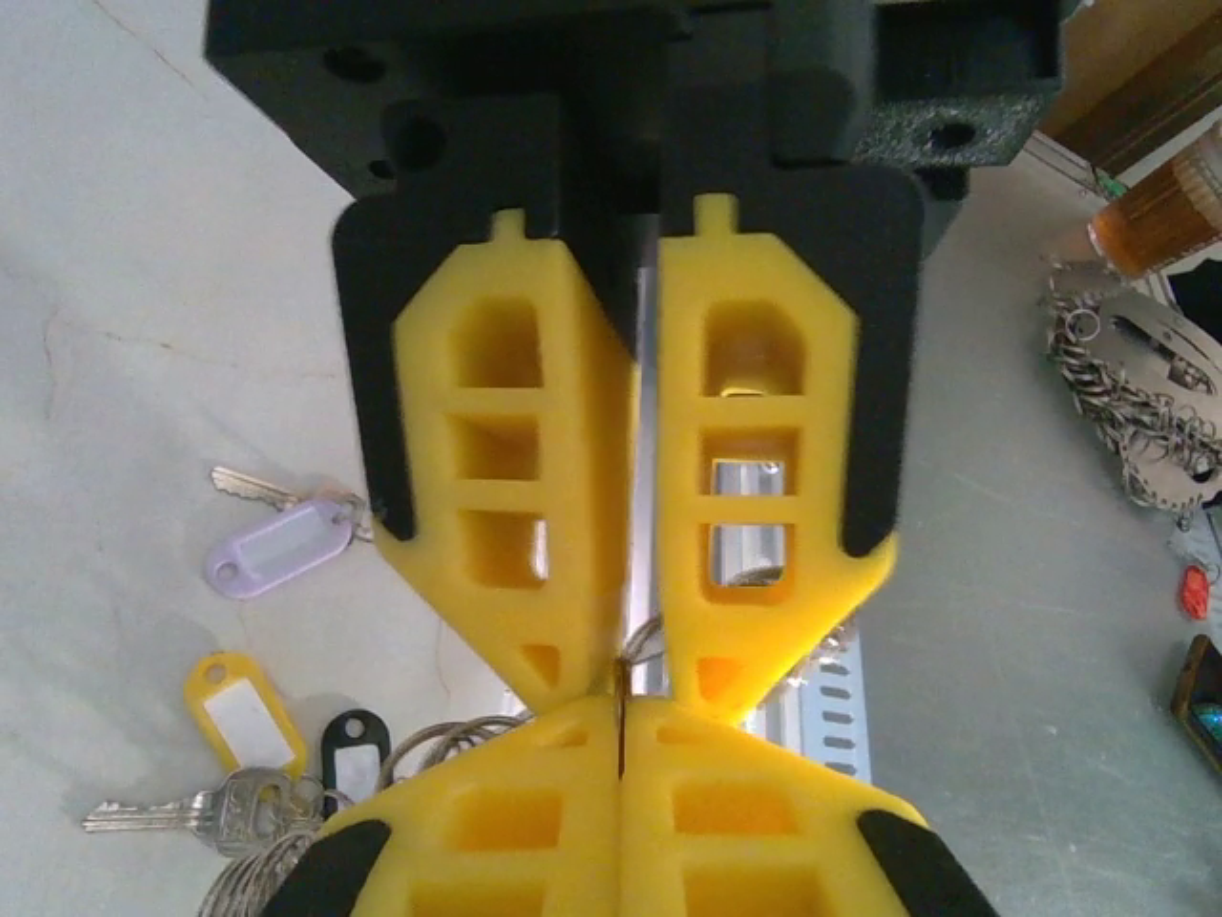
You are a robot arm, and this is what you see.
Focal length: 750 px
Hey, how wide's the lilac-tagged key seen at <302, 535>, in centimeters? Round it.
2 cm
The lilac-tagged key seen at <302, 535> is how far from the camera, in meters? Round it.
0.27 m
